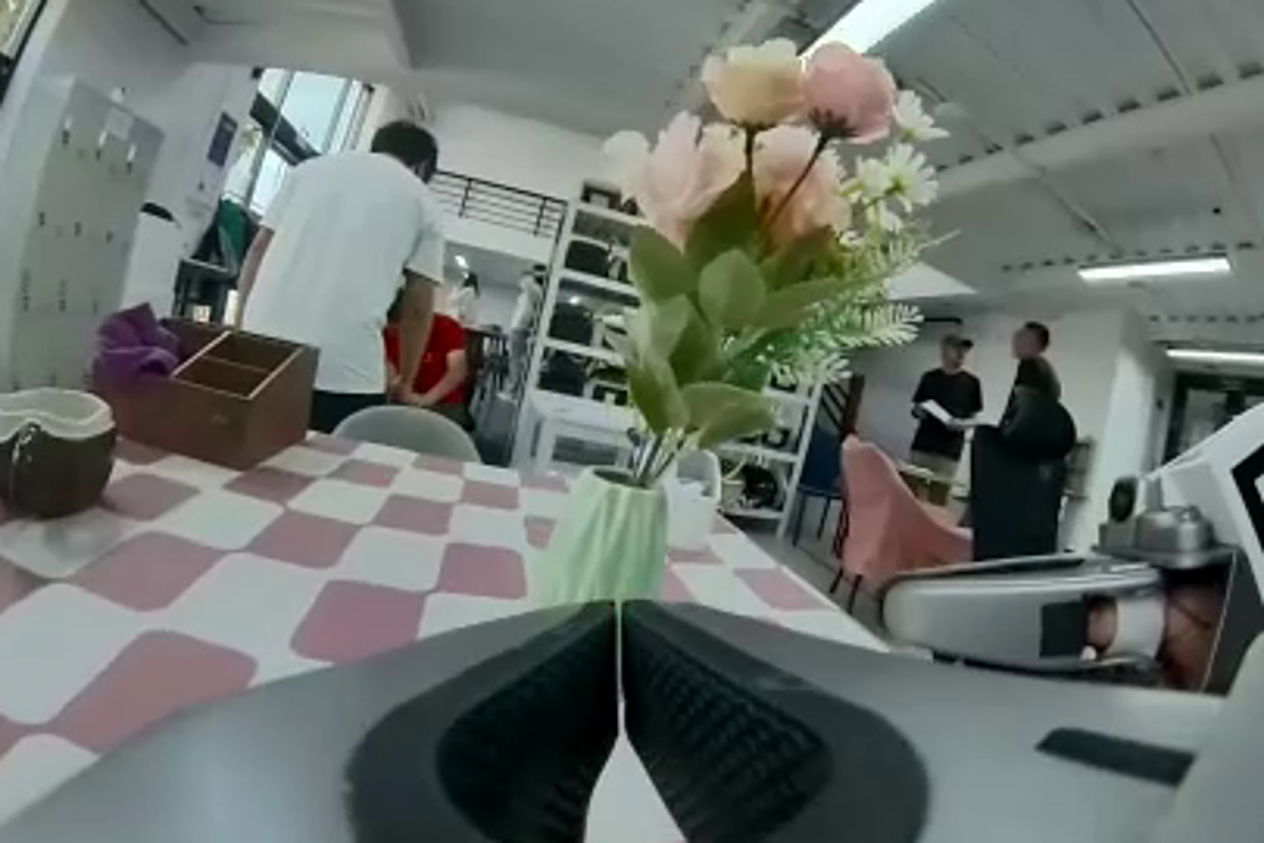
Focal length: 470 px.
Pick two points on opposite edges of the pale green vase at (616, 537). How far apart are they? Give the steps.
True size ≈ 4.7 cm
Opposite edges: (555, 533), (667, 541)
Size in pixels = √((667 − 555)² + (541 − 533)²) = 112 px
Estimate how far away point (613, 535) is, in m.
0.179
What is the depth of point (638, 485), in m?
0.190
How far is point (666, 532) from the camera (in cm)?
19.0
